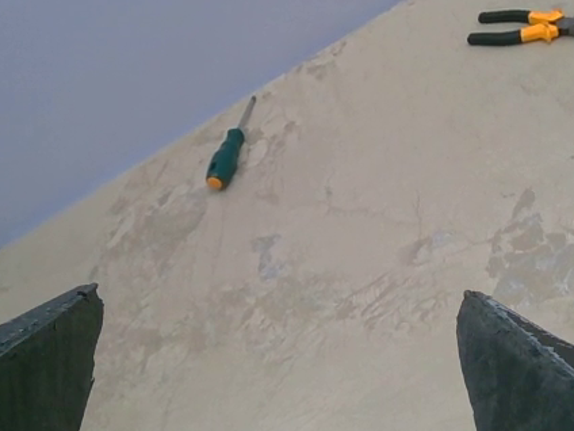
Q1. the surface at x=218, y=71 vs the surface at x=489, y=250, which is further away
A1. the surface at x=218, y=71

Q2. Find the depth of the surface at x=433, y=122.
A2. approx. 58.9 centimetres

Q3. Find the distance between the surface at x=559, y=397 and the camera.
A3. approx. 8.7 centimetres

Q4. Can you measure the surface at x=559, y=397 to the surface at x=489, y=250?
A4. approx. 40.3 centimetres

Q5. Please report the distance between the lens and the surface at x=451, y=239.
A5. approx. 49.3 centimetres

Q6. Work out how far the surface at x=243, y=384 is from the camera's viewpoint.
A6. approx. 48.5 centimetres

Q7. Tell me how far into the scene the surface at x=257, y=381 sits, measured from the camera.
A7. approx. 48.1 centimetres

